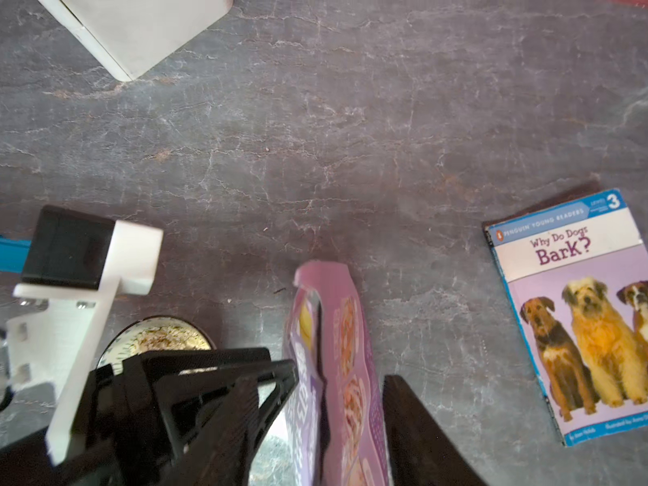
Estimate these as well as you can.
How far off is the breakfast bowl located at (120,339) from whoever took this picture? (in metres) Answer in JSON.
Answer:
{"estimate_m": 0.248}
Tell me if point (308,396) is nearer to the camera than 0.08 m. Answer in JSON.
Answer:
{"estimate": false}
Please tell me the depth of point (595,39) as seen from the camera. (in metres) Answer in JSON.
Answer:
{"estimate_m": 0.378}
